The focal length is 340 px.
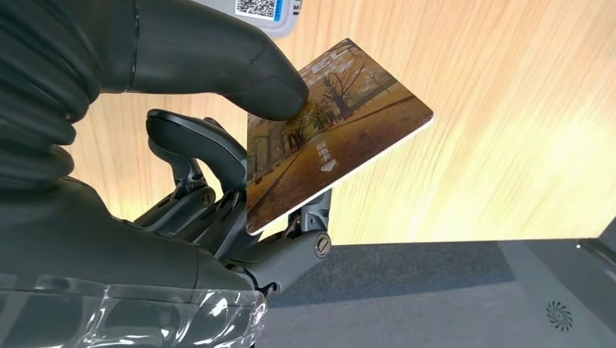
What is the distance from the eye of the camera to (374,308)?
1.72 metres

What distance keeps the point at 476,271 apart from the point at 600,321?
2.468 ft

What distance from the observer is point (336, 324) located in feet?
5.70

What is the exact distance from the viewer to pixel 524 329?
2.19 meters

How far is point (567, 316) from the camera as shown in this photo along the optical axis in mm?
1059

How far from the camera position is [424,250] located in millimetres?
1537

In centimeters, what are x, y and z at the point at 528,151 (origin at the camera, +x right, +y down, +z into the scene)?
(21.5, -2.2, 32.9)

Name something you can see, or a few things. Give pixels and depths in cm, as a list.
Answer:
- QR label [265,1]: 18.6 cm

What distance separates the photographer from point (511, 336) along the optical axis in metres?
2.20

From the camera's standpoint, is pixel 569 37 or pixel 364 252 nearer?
pixel 569 37

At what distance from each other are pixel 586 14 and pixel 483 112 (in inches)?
3.94

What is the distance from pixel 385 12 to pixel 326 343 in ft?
6.25

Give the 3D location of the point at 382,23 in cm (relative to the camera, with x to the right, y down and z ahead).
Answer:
(5.2, -10.5, 23.3)

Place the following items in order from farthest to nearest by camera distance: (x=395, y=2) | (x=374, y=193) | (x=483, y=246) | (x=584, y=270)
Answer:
(x=483, y=246)
(x=584, y=270)
(x=374, y=193)
(x=395, y=2)

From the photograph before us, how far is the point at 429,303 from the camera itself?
179.4cm

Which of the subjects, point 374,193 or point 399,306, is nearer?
point 374,193

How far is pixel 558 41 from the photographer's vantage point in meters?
0.27

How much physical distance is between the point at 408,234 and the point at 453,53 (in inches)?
7.36
